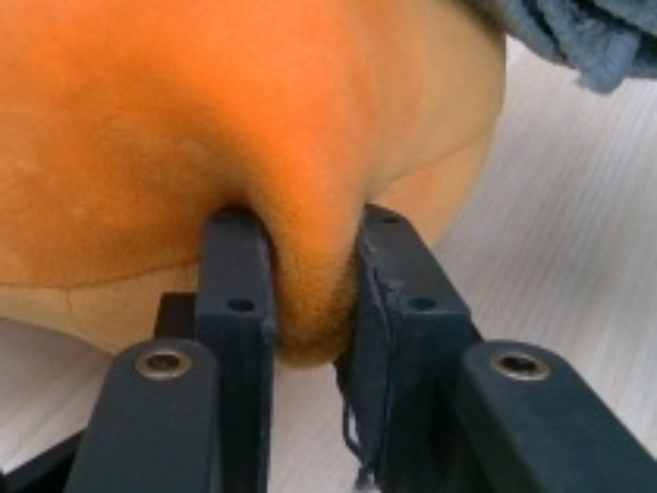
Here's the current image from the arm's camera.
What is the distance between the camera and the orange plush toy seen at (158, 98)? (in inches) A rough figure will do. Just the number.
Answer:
3
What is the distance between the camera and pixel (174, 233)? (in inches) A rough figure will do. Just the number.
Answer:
4
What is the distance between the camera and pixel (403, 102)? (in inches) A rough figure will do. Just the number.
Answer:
4
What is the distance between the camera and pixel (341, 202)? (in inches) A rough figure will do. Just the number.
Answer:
4
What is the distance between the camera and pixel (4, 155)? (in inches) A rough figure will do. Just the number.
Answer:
4
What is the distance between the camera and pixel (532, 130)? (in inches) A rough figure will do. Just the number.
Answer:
10
